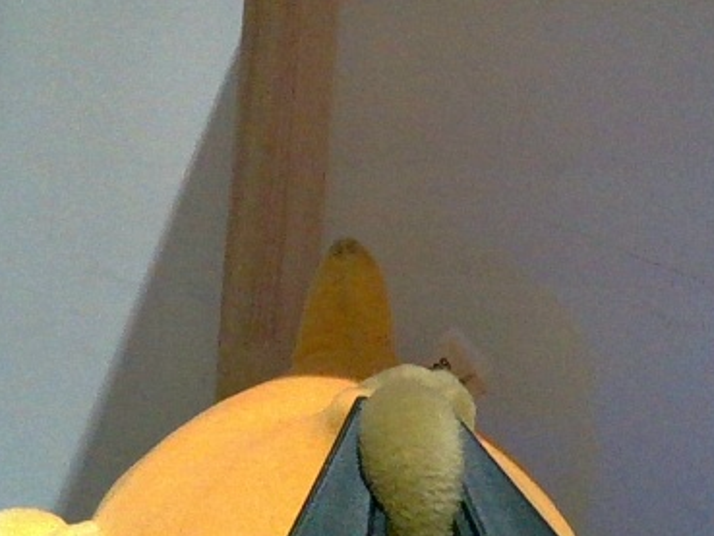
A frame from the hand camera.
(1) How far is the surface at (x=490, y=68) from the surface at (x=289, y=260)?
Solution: 142 mm
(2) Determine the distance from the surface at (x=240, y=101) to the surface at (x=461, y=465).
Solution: 309 mm
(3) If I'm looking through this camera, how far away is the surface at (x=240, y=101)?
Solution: 368 mm
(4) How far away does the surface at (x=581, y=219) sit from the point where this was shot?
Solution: 376 mm
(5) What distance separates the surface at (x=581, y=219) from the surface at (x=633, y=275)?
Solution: 36 mm
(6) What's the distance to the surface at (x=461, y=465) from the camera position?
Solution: 84 mm
